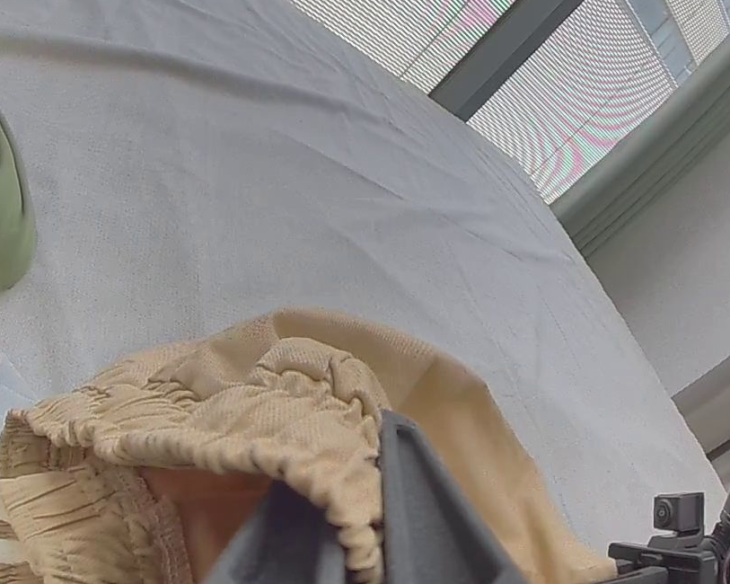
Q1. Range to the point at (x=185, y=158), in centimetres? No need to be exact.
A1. 38 centimetres

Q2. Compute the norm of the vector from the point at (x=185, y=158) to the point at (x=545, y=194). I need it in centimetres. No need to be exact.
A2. 180 centimetres

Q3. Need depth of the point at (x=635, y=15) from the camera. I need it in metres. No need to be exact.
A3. 1.29 metres

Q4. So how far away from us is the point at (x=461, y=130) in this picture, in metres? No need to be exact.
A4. 1.32 metres

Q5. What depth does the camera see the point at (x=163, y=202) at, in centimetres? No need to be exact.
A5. 34 centimetres

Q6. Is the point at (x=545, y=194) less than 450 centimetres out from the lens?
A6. yes

